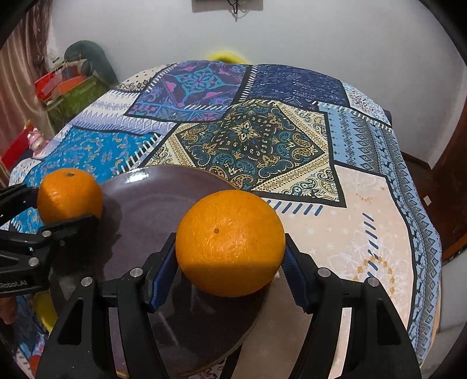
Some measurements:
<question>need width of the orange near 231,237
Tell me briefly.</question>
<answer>The orange near 231,237: about 6.1 centimeters.</answer>
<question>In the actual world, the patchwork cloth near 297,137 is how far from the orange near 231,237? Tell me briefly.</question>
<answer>Estimated: 19.4 centimeters.</answer>
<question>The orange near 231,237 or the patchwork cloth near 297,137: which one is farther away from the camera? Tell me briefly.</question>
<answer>The patchwork cloth.</answer>
